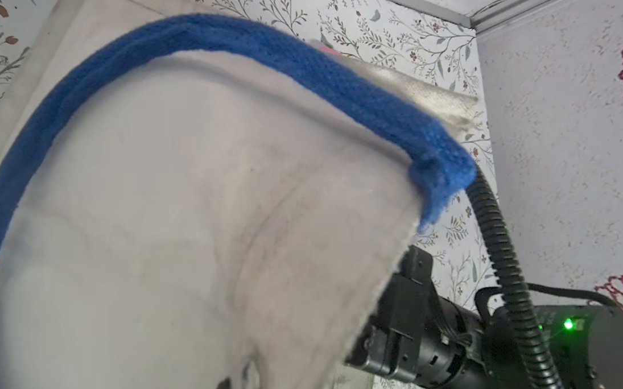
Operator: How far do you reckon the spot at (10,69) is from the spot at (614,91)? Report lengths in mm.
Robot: 829 millimetres
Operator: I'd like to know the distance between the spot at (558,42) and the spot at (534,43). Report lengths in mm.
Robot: 38 millimetres
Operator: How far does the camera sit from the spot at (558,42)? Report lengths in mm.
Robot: 738 millimetres
